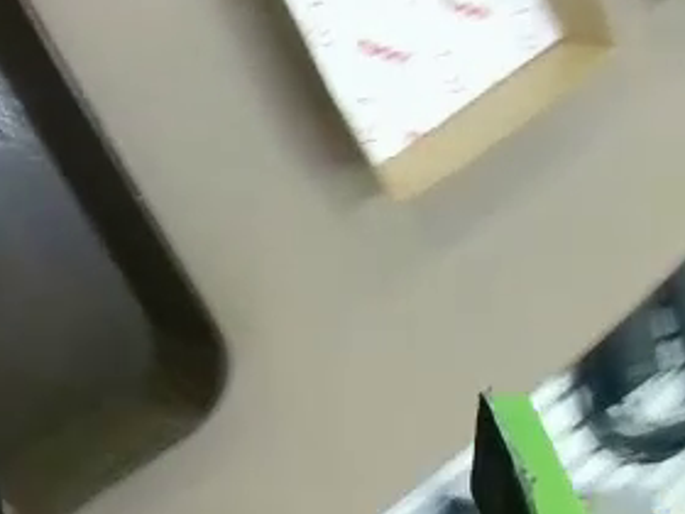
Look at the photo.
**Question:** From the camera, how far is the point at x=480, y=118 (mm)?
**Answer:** 368 mm

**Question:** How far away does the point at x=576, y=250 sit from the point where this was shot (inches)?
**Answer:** 16.4 in

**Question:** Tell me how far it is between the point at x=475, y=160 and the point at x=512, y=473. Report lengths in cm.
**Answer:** 27.6 cm

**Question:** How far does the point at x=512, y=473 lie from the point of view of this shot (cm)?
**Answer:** 12.1 cm

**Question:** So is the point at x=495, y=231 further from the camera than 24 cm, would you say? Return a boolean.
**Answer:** true

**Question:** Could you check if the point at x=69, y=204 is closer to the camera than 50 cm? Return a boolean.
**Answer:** true

